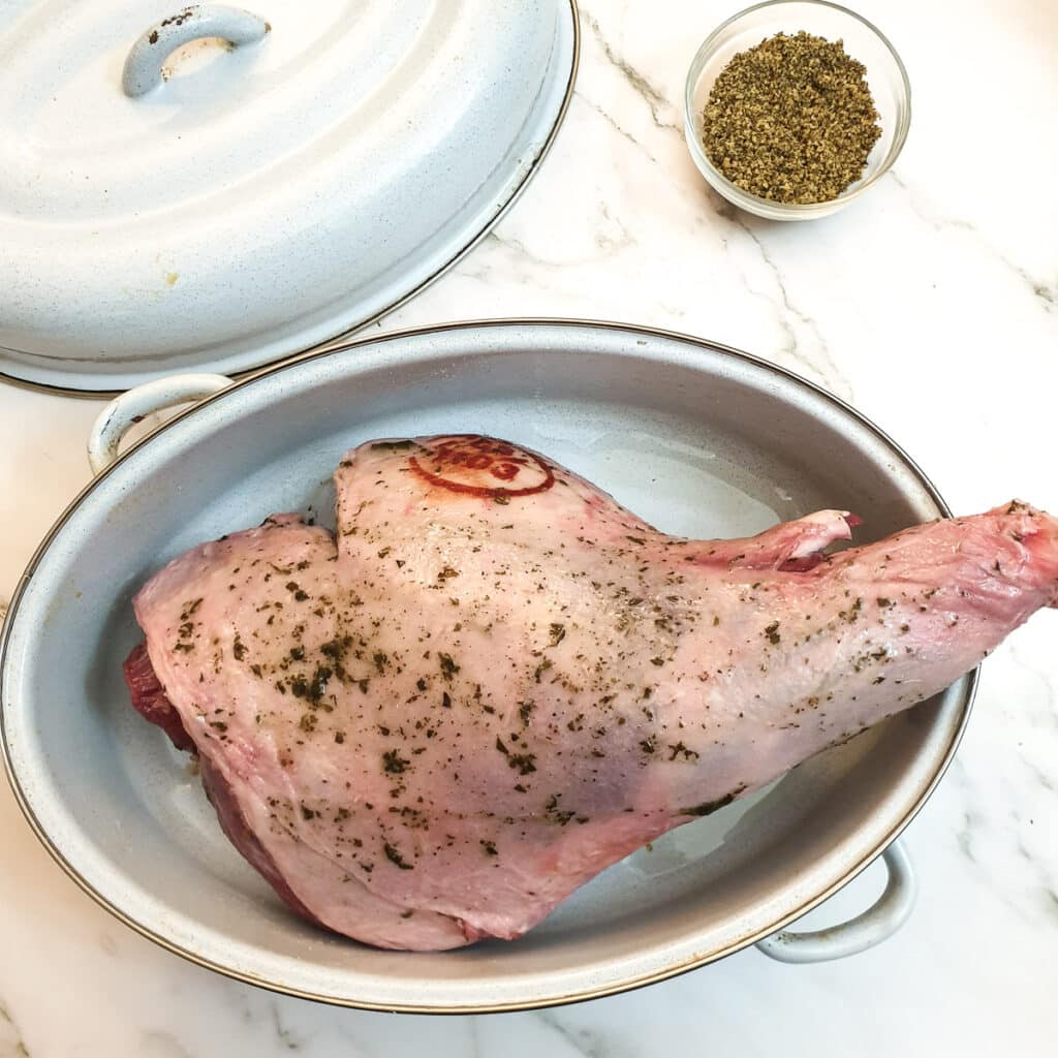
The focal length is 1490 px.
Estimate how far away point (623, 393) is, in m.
0.648
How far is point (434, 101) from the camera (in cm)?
62.7
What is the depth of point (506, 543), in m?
0.578
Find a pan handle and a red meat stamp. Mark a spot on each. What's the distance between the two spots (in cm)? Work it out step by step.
Pan handle: at (853, 928), depth ≈ 59.9 cm
Red meat stamp: at (481, 467), depth ≈ 61.0 cm
Gap across the image ≈ 24.0 cm
Depth gap = 61.0 - 59.9 = 1.1 cm
Total distance = √(gap across the image² + depth gap²) = √(24.0² + 1.1²) = 24.0 cm
